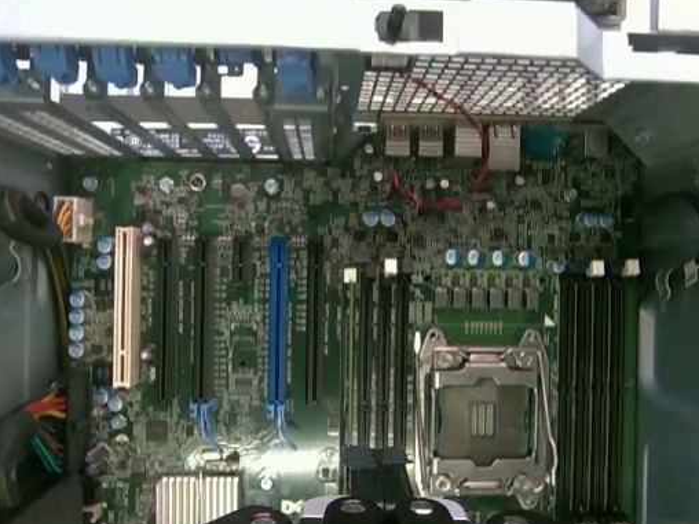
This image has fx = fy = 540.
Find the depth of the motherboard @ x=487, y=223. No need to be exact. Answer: about 32 centimetres
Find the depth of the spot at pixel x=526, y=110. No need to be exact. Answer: about 27 centimetres
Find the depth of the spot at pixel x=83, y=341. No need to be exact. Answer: about 30 centimetres
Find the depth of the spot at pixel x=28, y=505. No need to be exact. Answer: about 24 centimetres
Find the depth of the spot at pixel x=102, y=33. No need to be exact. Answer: about 16 centimetres
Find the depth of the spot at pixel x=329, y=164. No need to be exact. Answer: about 31 centimetres
